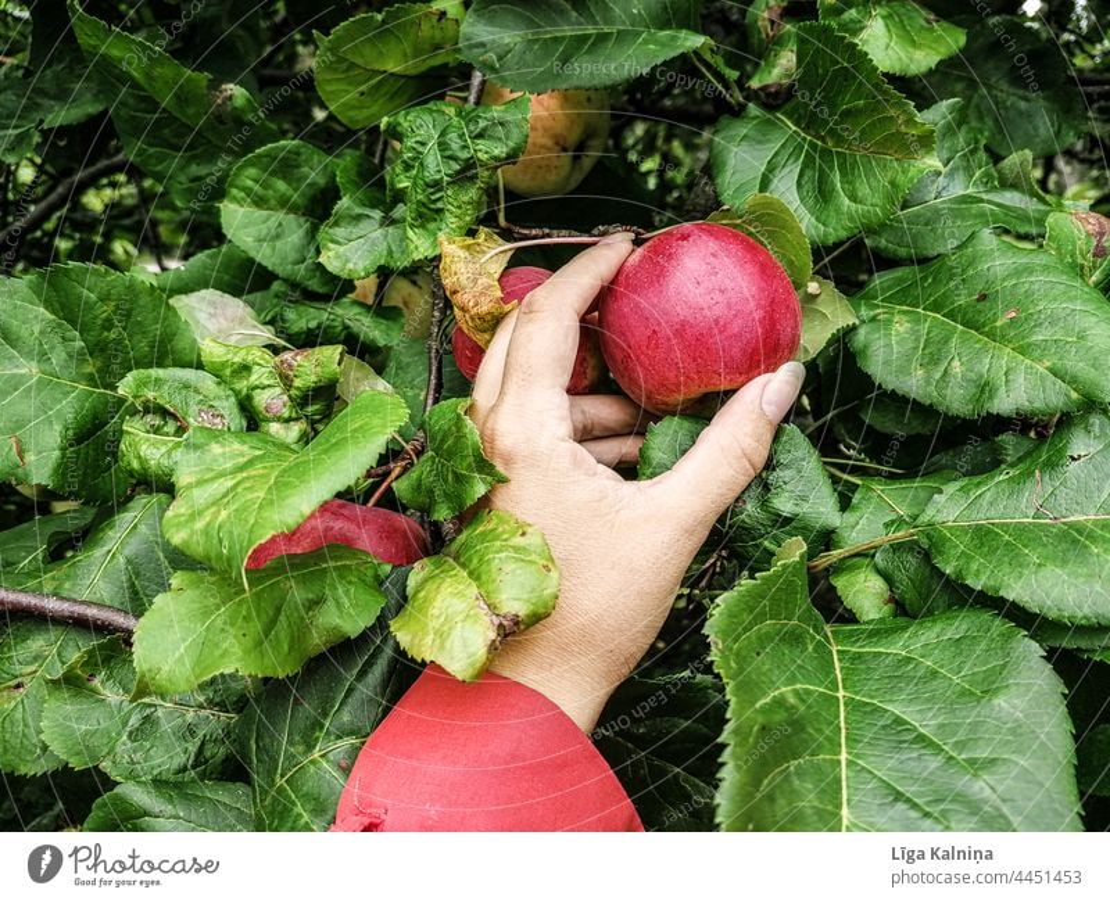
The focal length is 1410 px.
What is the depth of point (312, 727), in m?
0.49
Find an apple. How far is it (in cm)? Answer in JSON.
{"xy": [697, 316], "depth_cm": 46.4}
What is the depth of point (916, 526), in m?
0.49
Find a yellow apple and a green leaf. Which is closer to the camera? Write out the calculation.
Yellow apple: at (557, 139), depth ≈ 55.5 cm
Green leaf: at (878, 727), depth ≈ 44.2 cm
Depths: 44.2 < 55.5
Answer: green leaf
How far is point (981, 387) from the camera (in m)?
0.48
